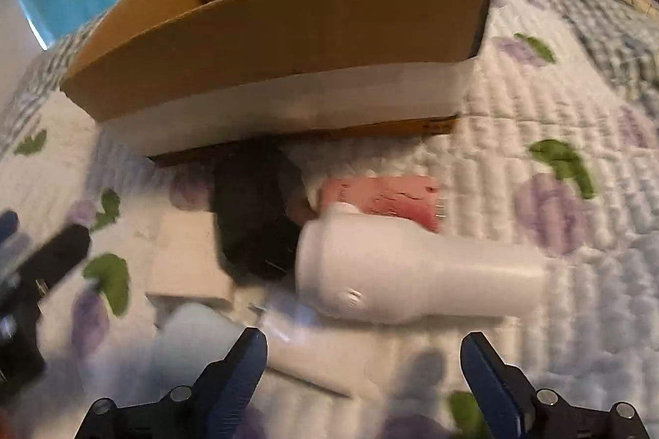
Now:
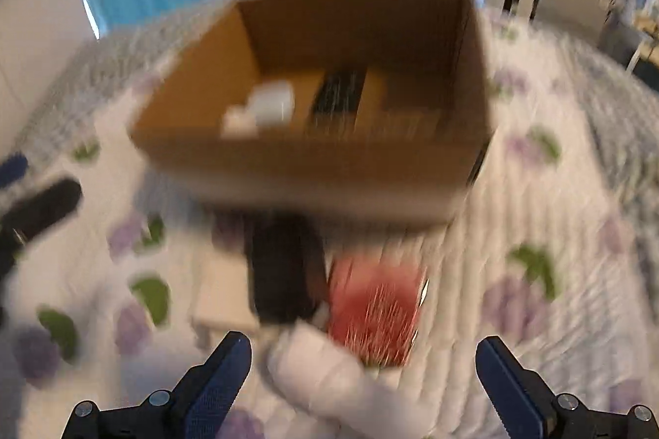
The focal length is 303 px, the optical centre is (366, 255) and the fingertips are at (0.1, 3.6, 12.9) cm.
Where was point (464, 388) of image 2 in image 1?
[513, 321]
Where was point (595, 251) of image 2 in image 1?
[621, 142]
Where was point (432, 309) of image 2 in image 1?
[453, 222]
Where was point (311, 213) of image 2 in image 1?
[283, 139]
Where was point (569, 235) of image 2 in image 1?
[589, 127]
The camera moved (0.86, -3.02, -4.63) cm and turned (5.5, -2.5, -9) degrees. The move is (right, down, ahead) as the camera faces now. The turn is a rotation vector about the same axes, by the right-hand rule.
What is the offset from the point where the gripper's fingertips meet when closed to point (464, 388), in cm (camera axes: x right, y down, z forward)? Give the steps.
In image 1: (513, 321)
Lens distortion: significant, but it mostly cancels in the depth
With the camera's turn undone = (513, 321) rotated by (-5.5, 2.5, 9) degrees = (519, 379)
Parallax in x = 519 - 464 = 55 px
Pixels from centre = 519 - 366 = 153 px
Depth = (focal length × move right - pixels from centre × move ahead) / parallax = (303 × 0.86 - 153 × (-4.63)) / 55 = (260.58 - (-708.39)) / 55 = 968.97 / 55 = 17.6 cm
Right of the camera ≈ 6.4 cm
Down from the camera ≈ 8.6 cm
Offset = (right, down, depth) - fingertips = (6.4, 8.6, 17.6) - (0.1, 3.6, 12.9) = (6.3, 5.0, 4.7) cm
Would closing now pinch that exact spot? no
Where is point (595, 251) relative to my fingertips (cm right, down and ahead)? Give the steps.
In image 1: (621, 142)
Lens distortion: too large to triangulate
Depth by eye ≈ 17.6 cm
Right of the camera ≈ 16.9 cm
Down from the camera ≈ -0.3 cm
Offset = (right, down, depth) - fingertips = (16.9, -0.3, 17.6) - (0.1, 3.6, 12.9) = (16.8, -3.9, 4.7) cm
Would closing now pinch that exact spot? no
